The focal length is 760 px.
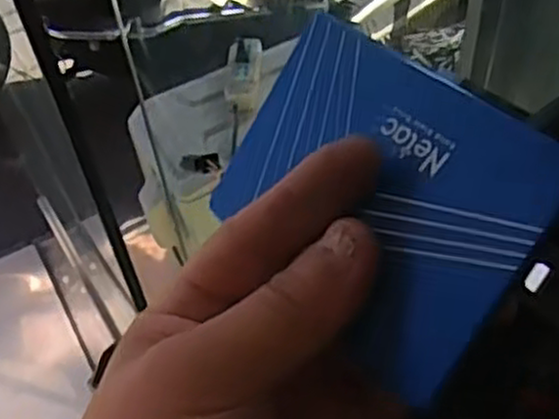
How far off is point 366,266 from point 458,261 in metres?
0.022

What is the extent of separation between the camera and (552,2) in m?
0.790

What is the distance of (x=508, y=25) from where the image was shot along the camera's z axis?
88.5 centimetres

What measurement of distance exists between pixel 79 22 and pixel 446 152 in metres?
1.682

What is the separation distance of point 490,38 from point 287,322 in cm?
82.0

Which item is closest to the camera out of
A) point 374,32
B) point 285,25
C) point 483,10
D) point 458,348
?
point 458,348

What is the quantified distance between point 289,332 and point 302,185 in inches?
1.51

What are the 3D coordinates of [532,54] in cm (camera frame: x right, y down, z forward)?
(28.0, -17.2, 83.2)

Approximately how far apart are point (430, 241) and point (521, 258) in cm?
2.3

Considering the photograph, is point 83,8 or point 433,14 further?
point 83,8

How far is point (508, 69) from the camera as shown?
0.915 m

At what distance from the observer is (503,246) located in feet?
0.549

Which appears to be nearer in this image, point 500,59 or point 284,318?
point 284,318

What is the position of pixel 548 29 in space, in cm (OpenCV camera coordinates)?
(28.9, -19.3, 80.6)

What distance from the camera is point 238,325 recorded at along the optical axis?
0.582ft

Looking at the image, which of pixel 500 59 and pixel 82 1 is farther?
pixel 82 1

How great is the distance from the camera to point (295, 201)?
19.3 cm

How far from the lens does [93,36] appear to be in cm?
171.5

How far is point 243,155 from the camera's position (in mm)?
228

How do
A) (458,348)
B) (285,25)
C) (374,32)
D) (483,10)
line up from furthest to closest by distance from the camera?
(285,25)
(374,32)
(483,10)
(458,348)

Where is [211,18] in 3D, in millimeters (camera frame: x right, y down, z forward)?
(-148, -420, 1681)

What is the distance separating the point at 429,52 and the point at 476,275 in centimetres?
107.8

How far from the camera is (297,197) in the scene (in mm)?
193
